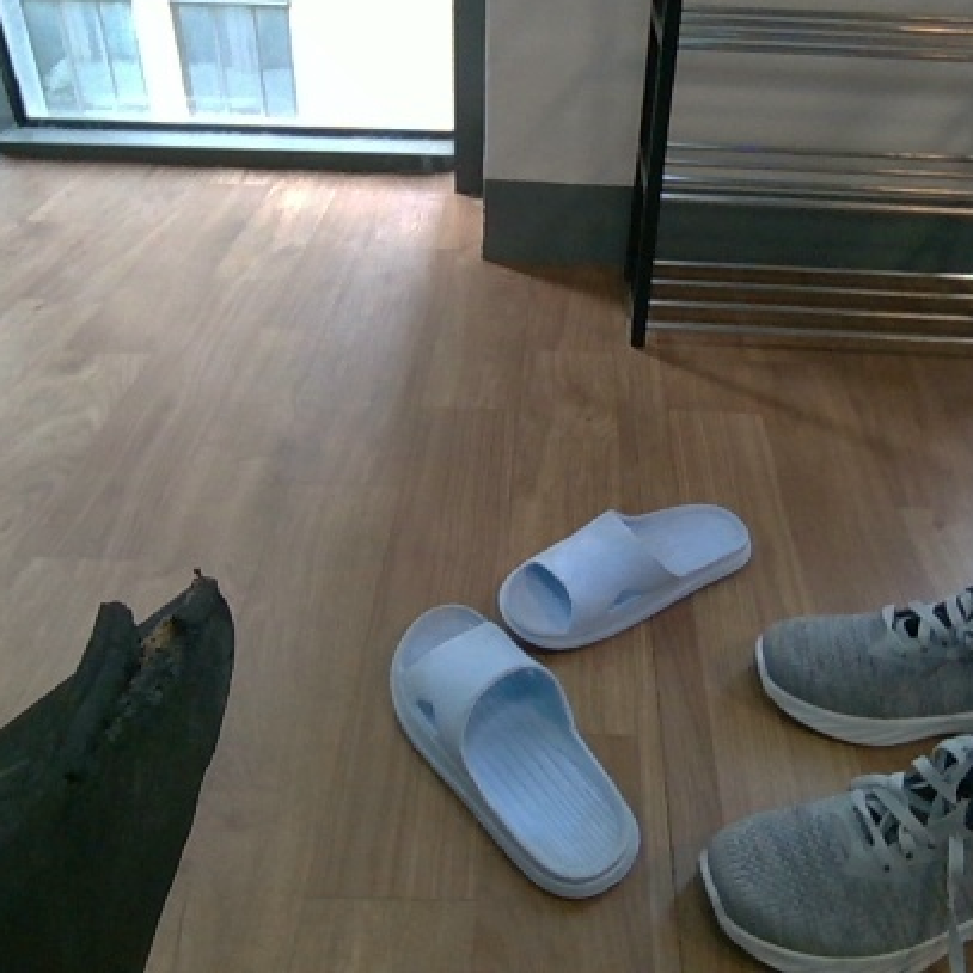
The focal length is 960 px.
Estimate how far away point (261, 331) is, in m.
1.179
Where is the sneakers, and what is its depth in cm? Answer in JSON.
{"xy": [885, 663], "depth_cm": 68.1}
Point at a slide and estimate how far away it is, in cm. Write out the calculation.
Position in the image: (515, 744)
Opposite edges: (411, 626), (624, 876)
Apparent span = sqrt((624 - 411)^2 + (876 - 626)^2) = 328 px
True span: about 23.9 cm
Depth = focal length * true span / apparent span = 960 * 23.9 / 328 = 70.0 cm
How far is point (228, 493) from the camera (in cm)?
91.6
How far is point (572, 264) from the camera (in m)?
1.357
